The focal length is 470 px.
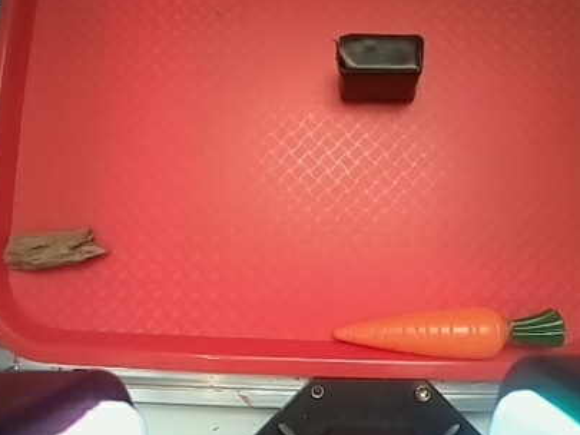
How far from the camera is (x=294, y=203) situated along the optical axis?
299 mm

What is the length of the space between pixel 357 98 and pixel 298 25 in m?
0.07

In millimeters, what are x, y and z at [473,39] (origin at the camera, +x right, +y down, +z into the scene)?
(119, -117, 304)

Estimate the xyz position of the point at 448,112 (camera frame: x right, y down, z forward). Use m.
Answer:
(0.101, -0.067, 0.300)

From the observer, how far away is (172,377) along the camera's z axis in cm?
29.3

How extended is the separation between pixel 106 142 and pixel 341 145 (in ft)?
0.51

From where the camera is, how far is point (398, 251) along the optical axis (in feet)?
0.95

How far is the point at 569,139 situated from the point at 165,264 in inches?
10.61

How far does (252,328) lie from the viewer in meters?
0.29

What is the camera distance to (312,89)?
307mm

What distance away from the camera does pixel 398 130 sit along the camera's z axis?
0.30 meters

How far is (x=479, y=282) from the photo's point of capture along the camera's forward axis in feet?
0.94

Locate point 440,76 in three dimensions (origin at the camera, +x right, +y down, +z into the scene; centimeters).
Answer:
(9.7, -9.1, 30.3)

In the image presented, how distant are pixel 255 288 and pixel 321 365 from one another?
0.06 m

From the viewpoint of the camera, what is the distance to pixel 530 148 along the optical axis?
29.4 cm

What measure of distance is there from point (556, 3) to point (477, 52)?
0.217 ft

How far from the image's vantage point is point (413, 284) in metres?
0.29

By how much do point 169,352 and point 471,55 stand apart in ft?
0.88
